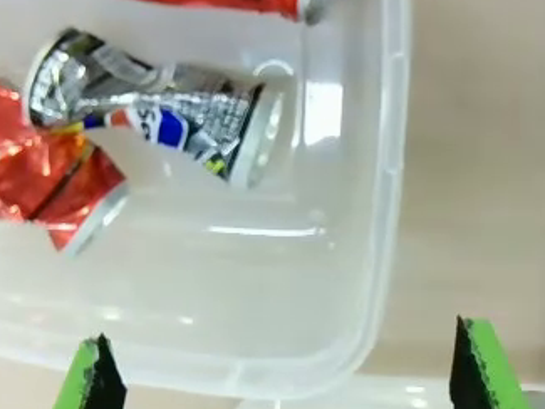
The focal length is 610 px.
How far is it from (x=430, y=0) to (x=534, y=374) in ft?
0.807

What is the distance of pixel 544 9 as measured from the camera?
1.033 feet

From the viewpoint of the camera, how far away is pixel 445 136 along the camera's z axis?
34.7 cm

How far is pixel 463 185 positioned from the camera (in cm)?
35.1

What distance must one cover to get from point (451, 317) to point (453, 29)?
177 millimetres

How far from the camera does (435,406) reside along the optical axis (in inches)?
15.23

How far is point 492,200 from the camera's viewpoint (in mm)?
349

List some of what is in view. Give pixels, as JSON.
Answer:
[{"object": "colourless tub", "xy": [376, 89]}]

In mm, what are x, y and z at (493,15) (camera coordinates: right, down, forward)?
(127, -108, 323)

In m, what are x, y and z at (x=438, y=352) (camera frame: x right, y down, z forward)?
(0.108, 0.096, 0.379)

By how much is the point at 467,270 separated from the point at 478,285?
1.3 centimetres

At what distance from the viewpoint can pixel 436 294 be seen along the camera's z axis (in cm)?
37.0

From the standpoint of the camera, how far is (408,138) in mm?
352

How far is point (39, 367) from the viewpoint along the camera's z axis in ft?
1.529
